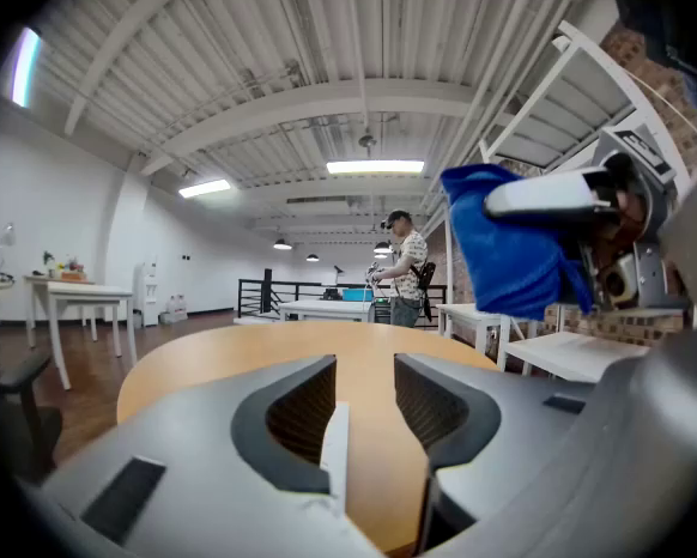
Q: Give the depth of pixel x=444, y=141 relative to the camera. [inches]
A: 73.7 inches.
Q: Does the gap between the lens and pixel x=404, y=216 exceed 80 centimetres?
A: Yes.
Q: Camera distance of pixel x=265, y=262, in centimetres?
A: 497.3 centimetres.
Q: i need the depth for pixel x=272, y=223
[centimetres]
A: 449.0 centimetres.
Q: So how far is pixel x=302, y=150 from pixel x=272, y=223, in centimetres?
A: 261.3 centimetres.
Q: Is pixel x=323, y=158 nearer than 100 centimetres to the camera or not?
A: No.
